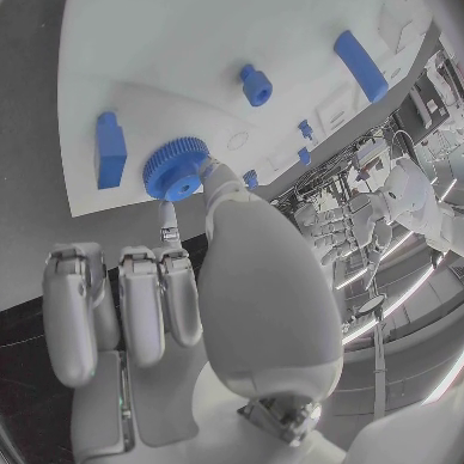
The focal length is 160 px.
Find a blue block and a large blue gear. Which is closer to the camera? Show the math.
Blue block: at (113, 154), depth ≈ 6.1 cm
Large blue gear: at (170, 172), depth ≈ 12.0 cm
Depths: 6.1 < 12.0
Closer to the camera: blue block
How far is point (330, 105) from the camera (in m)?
0.138
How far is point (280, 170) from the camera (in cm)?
32.3
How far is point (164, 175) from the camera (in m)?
0.121
